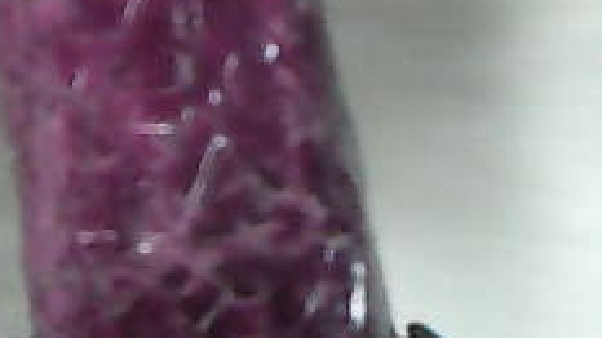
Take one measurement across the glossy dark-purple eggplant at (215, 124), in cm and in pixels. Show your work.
True span ≈ 3.1 cm
Opposite edges: (18, 160), (336, 103)
Span in the image = √((336 − 18)² + (160 − 103)²) = 323 px
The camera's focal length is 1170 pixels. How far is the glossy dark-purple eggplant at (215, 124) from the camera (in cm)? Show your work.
Distance from the camera = focal length × true span / span in the image = 1170 × 3.1 / 323 = 11.2 cm
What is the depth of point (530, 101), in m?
0.183
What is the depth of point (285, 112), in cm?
10.6
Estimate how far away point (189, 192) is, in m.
0.105
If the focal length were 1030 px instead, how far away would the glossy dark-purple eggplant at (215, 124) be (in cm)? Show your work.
Distance from the camera = focal length × true span / span in the image = 1030 × 3.1 / 323 = 9.9 cm
